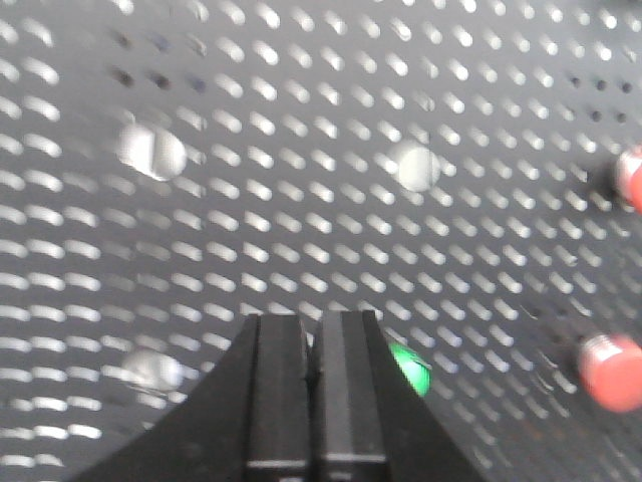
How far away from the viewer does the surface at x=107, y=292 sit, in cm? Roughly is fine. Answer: 24 centimeters
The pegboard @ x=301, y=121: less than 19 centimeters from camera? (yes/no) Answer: No
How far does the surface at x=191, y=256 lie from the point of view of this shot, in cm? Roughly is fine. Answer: 24 centimeters
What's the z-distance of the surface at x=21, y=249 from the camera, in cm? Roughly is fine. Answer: 23 centimeters
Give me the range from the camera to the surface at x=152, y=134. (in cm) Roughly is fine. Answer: 23 centimeters
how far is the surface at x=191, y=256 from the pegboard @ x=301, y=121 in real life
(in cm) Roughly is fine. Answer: 9 centimeters
